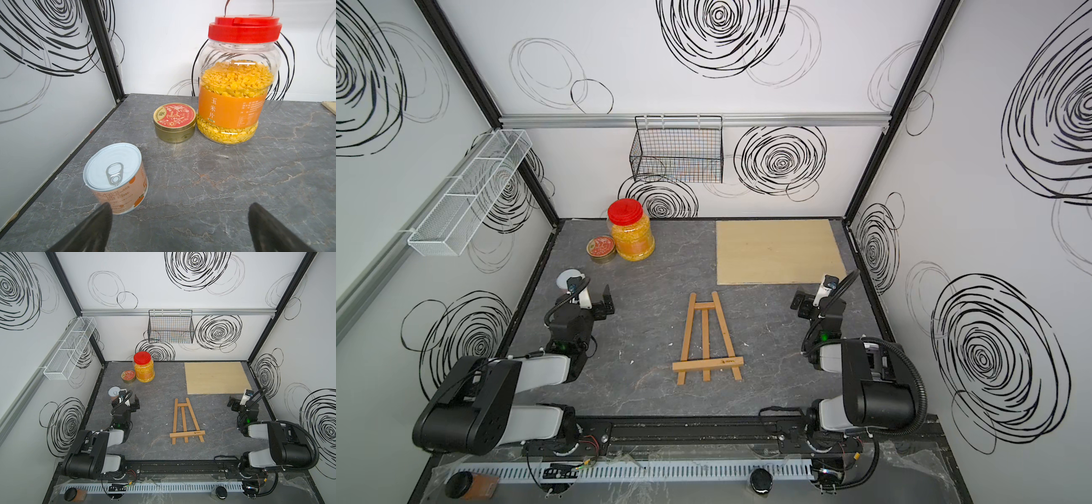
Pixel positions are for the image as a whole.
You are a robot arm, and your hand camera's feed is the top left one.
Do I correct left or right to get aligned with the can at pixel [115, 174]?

left

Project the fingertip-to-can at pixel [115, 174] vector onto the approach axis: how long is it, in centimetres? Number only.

7.6

